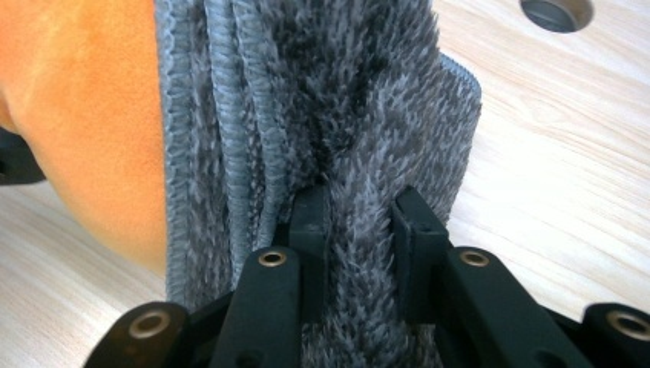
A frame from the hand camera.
- depth of the orange plush @ 85,115 (centimeters): 10
- depth of the spot at pixel 419,325 (centimeters): 8
- depth of the grey cover @ 345,98 (centimeters): 9
- depth of the spot at pixel 233,63 (centimeters): 8
